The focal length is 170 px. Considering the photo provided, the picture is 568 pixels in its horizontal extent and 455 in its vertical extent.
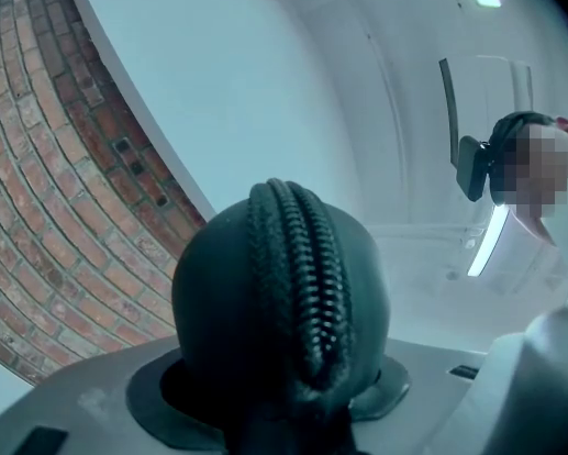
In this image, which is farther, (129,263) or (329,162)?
(329,162)

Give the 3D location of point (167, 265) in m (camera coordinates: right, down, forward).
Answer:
(-0.347, 0.107, 0.419)

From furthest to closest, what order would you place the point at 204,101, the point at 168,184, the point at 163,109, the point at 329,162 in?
the point at 329,162 → the point at 168,184 → the point at 204,101 → the point at 163,109

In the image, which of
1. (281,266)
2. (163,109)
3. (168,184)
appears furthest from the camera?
(168,184)

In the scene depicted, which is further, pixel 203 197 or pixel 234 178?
pixel 234 178

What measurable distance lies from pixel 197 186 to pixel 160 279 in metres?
0.295

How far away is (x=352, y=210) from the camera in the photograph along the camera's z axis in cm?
154.1

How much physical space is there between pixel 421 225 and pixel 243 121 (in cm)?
186.8

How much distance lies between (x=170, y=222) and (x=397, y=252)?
2223 millimetres

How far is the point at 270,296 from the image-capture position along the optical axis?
5.1 centimetres

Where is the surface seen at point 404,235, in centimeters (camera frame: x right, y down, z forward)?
(133.5, 6.3, 165.1)

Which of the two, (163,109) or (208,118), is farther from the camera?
(208,118)

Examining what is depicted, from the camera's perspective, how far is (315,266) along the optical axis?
2.22 inches

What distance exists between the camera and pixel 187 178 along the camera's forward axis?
14.80 inches

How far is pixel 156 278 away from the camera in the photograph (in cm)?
38.7

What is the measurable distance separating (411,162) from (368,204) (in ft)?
2.338

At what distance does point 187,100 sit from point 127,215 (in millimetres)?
339

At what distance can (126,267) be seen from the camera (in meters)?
0.323

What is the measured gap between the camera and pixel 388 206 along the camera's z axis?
6.260 ft

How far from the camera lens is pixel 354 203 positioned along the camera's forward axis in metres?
1.631

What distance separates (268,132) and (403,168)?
5.519ft

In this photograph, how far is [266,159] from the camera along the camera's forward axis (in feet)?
1.890

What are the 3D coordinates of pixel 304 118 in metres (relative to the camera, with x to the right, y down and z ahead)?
(0.119, -0.589, 0.829)
